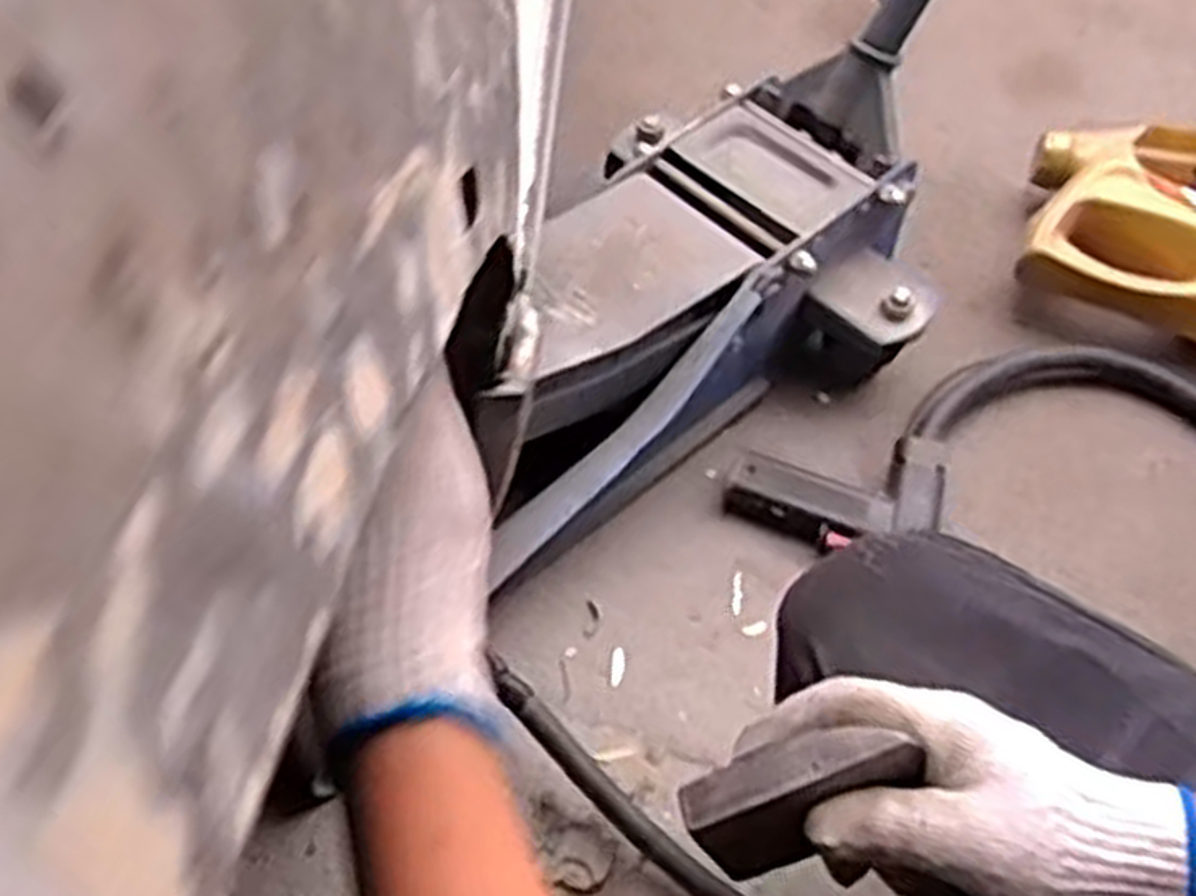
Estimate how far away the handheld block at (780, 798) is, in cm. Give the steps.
Endpoints: (693, 840), (921, 745)
Actual size ≈ 9.5 cm
Apparent size = sqrt((921 - 693)^2 + (840 - 745)^2) = 247 px
Focal length ≈ 1220 px
Distance from the camera = focal length * actual size / apparent size = 1220 * 9.5 / 247 = 46.9 cm
